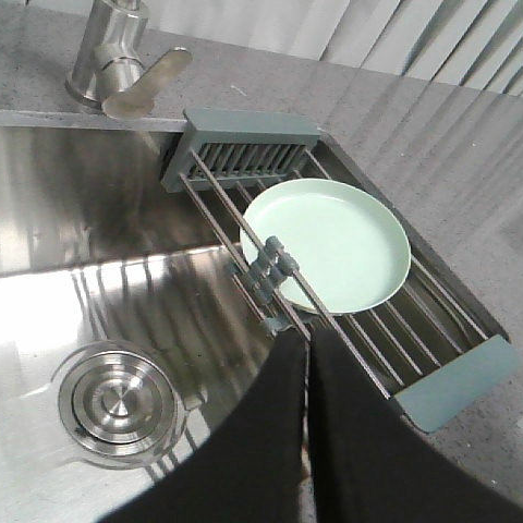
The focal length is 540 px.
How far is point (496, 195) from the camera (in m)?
0.830
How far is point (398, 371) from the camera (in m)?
0.531
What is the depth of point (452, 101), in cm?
107.0
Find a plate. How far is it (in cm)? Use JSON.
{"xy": [333, 243], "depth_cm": 59.6}
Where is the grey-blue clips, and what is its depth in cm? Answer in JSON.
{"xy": [270, 267], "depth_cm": 49.7}
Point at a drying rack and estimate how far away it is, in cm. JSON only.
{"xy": [453, 384], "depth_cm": 45.3}
